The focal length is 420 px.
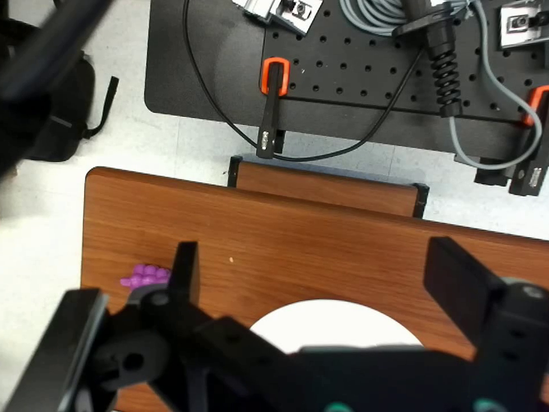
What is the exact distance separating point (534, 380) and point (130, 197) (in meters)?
0.464

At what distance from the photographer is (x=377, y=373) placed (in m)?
0.090

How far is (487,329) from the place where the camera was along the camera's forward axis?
97 mm

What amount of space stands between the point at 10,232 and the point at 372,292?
1278mm

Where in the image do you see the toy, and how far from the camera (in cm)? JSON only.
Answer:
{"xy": [144, 275], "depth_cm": 48.5}

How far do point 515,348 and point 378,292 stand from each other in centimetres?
39.3

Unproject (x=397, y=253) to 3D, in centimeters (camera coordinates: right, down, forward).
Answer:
(13.1, 5.1, 46.0)

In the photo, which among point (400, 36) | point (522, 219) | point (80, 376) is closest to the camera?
point (80, 376)

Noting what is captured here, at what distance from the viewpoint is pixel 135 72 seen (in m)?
1.131

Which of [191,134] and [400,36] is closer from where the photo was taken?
[400,36]

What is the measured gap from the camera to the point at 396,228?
0.454 m

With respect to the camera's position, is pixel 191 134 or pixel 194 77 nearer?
pixel 194 77

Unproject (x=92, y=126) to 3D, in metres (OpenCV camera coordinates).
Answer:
(-0.528, -0.230, 1.183)

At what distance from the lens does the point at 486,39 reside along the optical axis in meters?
0.402

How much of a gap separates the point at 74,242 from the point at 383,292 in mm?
1106

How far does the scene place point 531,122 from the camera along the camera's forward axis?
0.417 metres

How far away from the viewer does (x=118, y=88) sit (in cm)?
114.7

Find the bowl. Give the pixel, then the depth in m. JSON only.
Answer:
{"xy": [333, 321], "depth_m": 0.461}

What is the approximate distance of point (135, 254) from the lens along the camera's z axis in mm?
506
